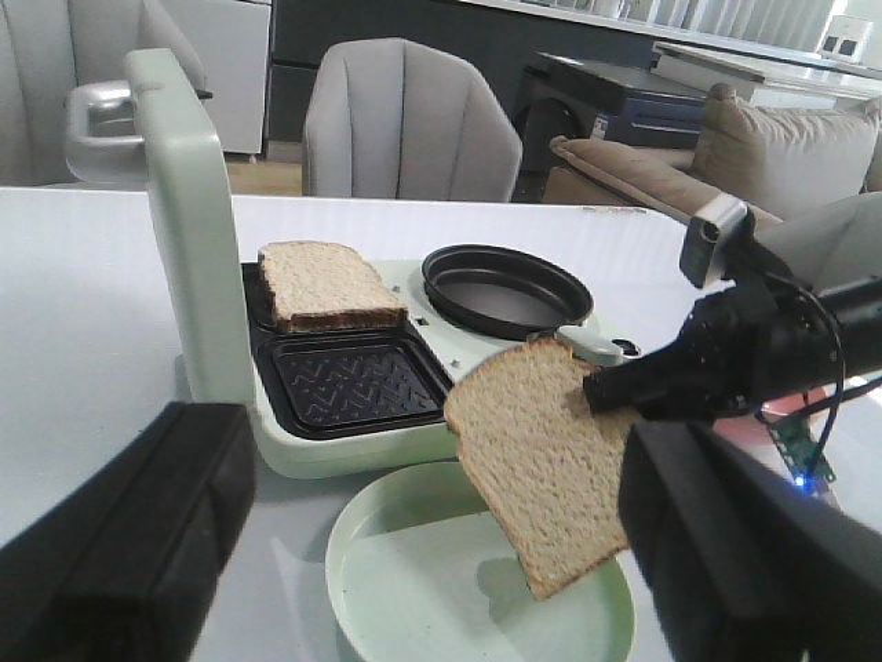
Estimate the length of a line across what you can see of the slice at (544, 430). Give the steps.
Real size ≈ 13.1 cm
Endpoints: (501, 353), (613, 553)
Apparent size = √((613 − 501)² + (553 − 353)²) = 229 px
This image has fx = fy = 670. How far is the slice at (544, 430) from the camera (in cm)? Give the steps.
Depth = focal length × real size / apparent size = 670 × 13.1 / 229 = 38.3 cm
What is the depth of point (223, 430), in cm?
9.4
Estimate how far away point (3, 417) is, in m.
0.469
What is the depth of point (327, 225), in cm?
87.3
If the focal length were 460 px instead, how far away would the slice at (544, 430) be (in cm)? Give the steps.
Depth = focal length × real size / apparent size = 460 × 13.1 / 229 = 26.3 cm
